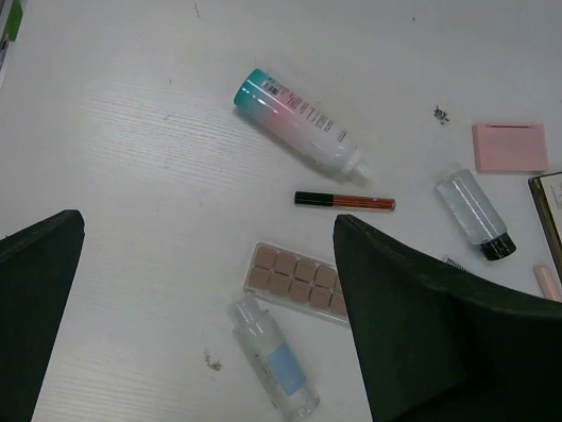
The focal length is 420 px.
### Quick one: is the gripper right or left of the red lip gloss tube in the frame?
left

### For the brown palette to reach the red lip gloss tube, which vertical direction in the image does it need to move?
up

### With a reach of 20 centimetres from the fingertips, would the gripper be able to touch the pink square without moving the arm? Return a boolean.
false

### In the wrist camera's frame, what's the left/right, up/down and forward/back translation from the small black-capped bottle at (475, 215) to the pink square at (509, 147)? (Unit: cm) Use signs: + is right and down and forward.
+5.9, -7.0, +3.5

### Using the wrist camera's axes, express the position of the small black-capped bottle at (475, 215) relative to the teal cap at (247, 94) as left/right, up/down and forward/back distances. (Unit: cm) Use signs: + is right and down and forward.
+22.6, +12.0, -0.6

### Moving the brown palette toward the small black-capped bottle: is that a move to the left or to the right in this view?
right

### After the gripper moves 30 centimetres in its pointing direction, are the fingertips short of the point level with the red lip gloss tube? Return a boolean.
false

